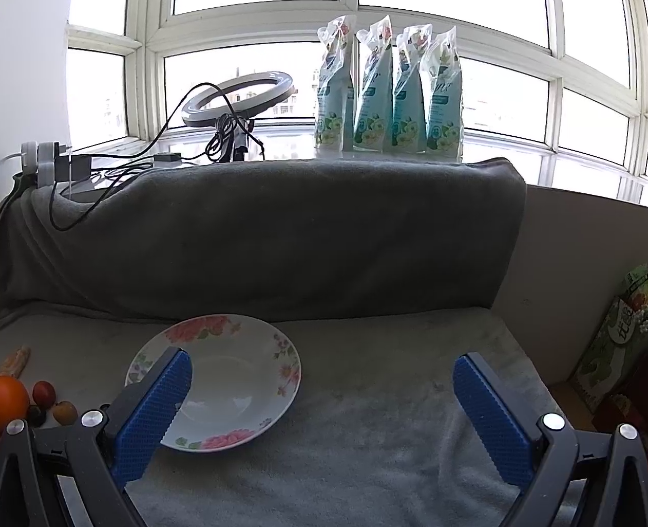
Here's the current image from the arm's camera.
From where the picture was taken, the spot at (178, 180) is about 31 centimeters away.
How much farther the spot at (478, 313) is than the spot at (365, 415) from the camera: 13 centimeters.
In the depth comparison of the spot at (547, 108) and the spot at (249, 246), the closer one is the spot at (249, 246).
The depth of the spot at (82, 183) is 35 centimeters.
The camera depth at the spot at (300, 472) is 22 centimeters.
